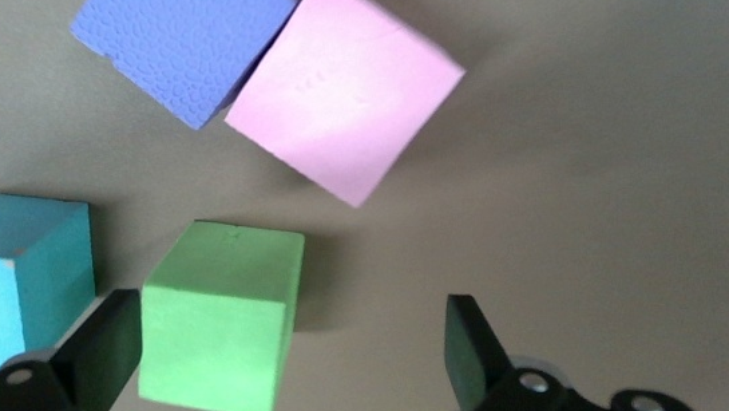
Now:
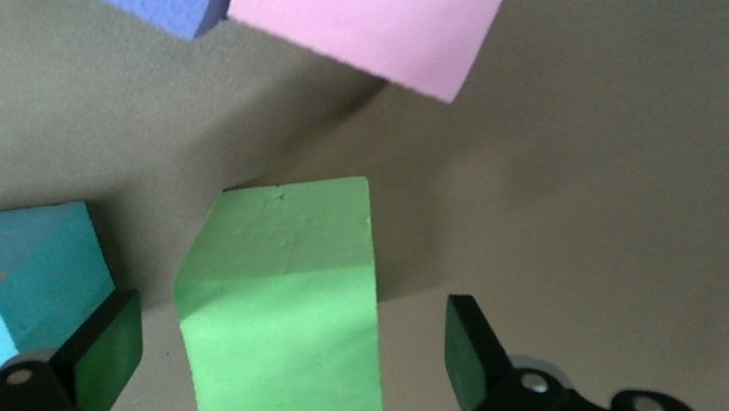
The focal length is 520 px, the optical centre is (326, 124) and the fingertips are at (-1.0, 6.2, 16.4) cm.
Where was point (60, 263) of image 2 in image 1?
[62, 248]
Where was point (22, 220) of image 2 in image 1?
[39, 207]
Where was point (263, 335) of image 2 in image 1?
[199, 336]
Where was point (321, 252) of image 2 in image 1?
[253, 286]
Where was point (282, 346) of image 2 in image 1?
[210, 346]
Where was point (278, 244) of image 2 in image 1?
[225, 272]
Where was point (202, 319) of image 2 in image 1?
[158, 314]
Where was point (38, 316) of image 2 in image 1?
[37, 285]
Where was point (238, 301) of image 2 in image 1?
[187, 307]
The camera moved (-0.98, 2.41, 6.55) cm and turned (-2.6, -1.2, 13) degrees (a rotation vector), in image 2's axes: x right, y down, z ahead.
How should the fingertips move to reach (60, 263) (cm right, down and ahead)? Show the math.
Same point in image 1: (62, 248)
Lens distortion: small
Corrected for the turn = (62, 248) rotated by (2.6, 1.2, -13) degrees = (110, 276)
Disparity in x = 110 - 60 = 50 px
Pixels from centre = 110 - 326 = -216 px
Depth = (focal length × move right - pixels from centre × move ahead) / disparity = (520 × (-0.98) - (-216) × 6.55) / 50 = (-509.6 - (-1414.8)) / 50 = 905.2 / 50 = 18.1 cm
Right of the camera = (x - centre x) × depth / focal length = (60 - 326) × 18.1 / 520 = -9.3 cm
Down from the camera = (y - centre y) × depth / focal length = (263 - 124) × 18.1 / 520 = 4.8 cm
From the fingertips = (right, down, depth) - fingertips = (-9.3, 4.8, 18.1) - (-1.0, 6.2, 16.4) = (-8.3, -1.4, 1.7) cm
Between the fingers? no
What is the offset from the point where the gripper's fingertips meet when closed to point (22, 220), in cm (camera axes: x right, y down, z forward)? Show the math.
Same point in image 1: (39, 207)
Lens distortion: small
Corrected for the turn = (39, 207) rotated by (2.6, 1.2, -13) degrees = (78, 242)
Disparity in x = 78 - 22 = 56 px
Pixels from centre = 78 - 326 = -248 px
Depth = (focal length × move right - pixels from centre × move ahead) / disparity = (520 × (-0.98) - (-248) × 6.55) / 56 = (-509.6 - (-1624.4)) / 56 = 1114.8 / 56 = 19.9 cm
Right of the camera = (x - centre x) × depth / focal length = (22 - 326) × 19.9 / 520 = -11.6 cm
Down from the camera = (y - centre y) × depth / focal length = (220 - 124) × 19.9 / 520 = 3.7 cm
From the fingertips = (right, down, depth) - fingertips = (-11.6, 3.7, 19.9) - (-1.0, 6.2, 16.4) = (-10.6, -2.5, 3.5) cm
Between the fingers? no
